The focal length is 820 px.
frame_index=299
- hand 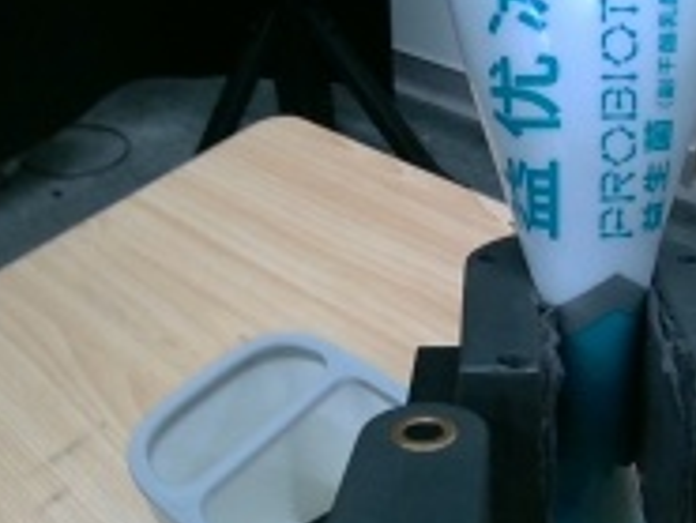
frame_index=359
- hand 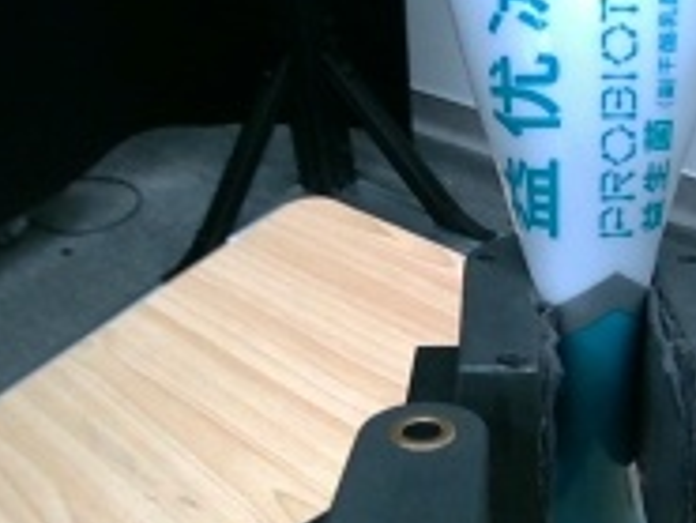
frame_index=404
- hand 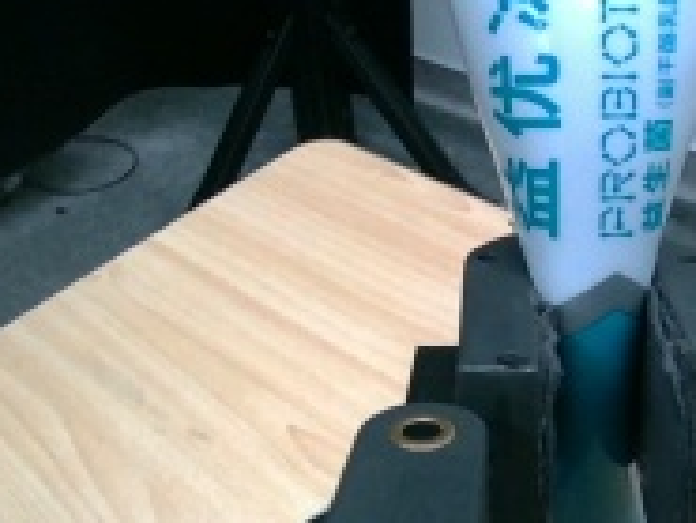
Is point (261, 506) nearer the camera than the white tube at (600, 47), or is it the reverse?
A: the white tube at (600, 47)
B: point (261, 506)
A
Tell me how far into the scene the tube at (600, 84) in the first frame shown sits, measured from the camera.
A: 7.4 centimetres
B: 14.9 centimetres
A
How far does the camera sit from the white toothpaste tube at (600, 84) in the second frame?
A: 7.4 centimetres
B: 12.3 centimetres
A
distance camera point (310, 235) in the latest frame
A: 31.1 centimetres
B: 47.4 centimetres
B
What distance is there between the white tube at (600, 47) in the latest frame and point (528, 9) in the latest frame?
0.7 centimetres
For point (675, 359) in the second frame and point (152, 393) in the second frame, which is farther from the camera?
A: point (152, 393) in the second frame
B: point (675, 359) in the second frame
A
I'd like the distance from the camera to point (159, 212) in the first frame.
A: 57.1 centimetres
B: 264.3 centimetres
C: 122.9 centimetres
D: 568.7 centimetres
A
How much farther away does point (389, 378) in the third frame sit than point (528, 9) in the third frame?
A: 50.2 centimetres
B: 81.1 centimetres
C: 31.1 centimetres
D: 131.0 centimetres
C
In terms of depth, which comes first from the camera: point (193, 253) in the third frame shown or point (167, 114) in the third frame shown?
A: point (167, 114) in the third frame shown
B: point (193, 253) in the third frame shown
B
